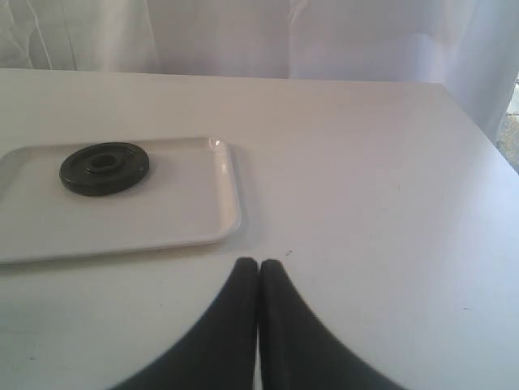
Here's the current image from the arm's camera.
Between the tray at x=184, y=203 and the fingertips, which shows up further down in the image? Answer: the fingertips
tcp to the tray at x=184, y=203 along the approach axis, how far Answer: 282 millimeters
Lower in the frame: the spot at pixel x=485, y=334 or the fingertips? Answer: the spot at pixel x=485, y=334
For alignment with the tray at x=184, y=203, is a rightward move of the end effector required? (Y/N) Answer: N
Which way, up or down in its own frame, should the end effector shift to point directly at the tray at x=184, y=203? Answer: down
